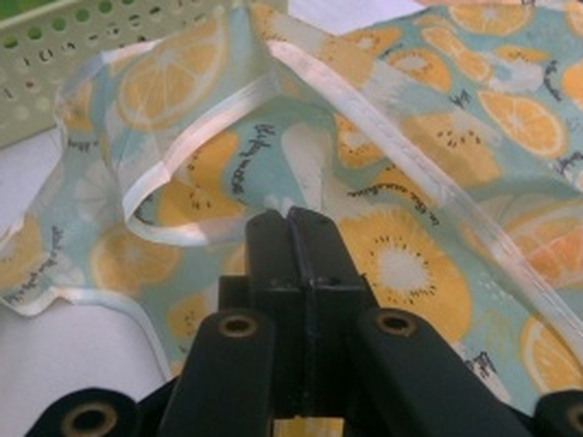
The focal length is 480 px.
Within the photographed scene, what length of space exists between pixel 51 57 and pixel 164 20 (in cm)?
7.7

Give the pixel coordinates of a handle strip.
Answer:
(197, 134)

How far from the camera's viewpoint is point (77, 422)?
55 mm

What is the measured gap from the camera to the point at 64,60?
0.936ft

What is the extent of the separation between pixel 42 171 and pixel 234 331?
27.2cm

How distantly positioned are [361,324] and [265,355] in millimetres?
17

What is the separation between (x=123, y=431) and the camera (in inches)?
2.12

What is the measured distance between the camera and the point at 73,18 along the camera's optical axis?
27.0 cm

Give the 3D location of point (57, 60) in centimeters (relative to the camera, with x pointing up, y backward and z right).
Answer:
(9.9, -28.3, -14.6)

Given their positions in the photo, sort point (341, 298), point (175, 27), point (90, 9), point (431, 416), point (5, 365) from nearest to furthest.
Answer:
point (431, 416), point (341, 298), point (5, 365), point (90, 9), point (175, 27)

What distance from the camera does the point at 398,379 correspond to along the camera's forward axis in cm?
6.2

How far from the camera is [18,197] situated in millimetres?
280

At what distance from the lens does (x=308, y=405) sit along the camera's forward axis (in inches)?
3.21

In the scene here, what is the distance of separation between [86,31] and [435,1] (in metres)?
0.293

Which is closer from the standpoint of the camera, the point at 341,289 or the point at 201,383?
the point at 201,383

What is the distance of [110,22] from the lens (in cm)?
28.6

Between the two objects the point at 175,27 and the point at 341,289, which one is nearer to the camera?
the point at 341,289

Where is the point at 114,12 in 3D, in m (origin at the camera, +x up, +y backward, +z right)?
(0.127, -0.282, -0.109)
